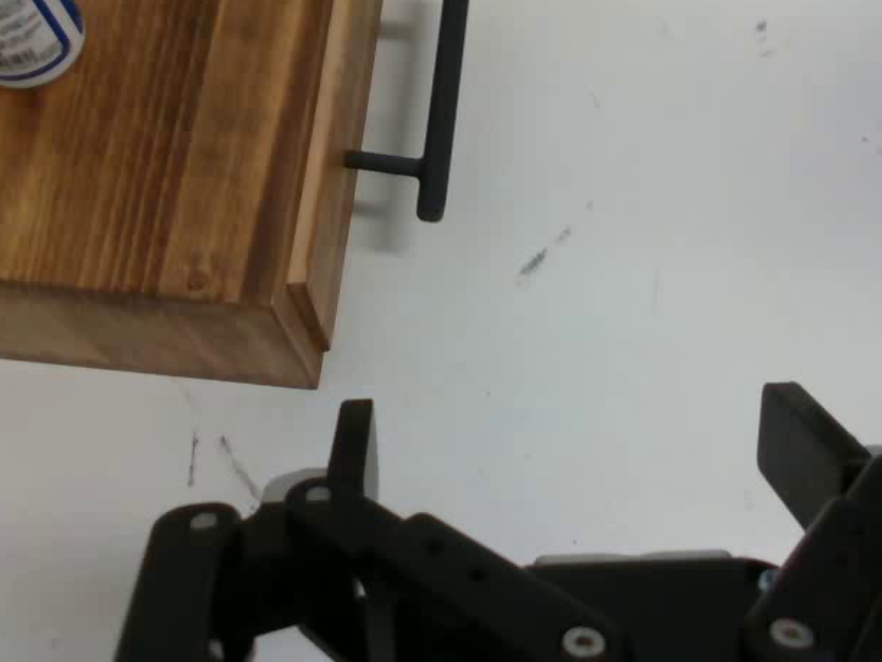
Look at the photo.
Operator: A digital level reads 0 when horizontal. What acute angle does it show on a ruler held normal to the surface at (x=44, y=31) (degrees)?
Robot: 2 deg
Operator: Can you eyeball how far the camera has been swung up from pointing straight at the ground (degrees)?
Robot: 18 deg
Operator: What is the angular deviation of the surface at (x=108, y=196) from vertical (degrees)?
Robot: 88 deg
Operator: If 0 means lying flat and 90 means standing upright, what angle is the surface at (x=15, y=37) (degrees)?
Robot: 88 deg
